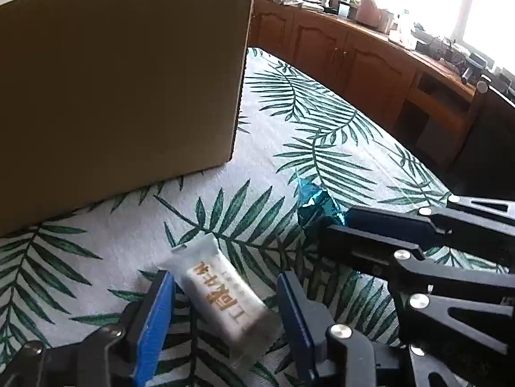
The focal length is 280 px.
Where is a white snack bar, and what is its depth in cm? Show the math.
Position in the image: (225, 301)
Endpoints: (201, 314), (246, 282)
Span in pixels = √((246 - 201)² + (314 - 282)²) = 55 px
True span ≈ 2.3 cm
Depth = focal length × true span / span in pixels = 280 × 2.3 / 55 = 11.7 cm
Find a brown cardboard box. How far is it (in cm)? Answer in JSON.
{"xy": [63, 98], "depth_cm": 9.7}
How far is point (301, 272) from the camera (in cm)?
13.7
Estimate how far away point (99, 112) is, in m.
0.112
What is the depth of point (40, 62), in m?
0.079
